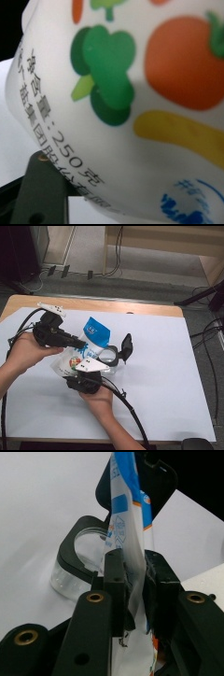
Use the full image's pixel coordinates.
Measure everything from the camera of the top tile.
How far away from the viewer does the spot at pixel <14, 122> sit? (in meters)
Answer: 0.212
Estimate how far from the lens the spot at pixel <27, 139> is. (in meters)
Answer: 0.192
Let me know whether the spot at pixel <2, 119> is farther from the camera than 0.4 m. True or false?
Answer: False.
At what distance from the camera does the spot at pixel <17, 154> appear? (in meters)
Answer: 0.179
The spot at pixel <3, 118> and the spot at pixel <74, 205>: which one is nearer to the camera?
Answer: spot at pixel <74, 205>
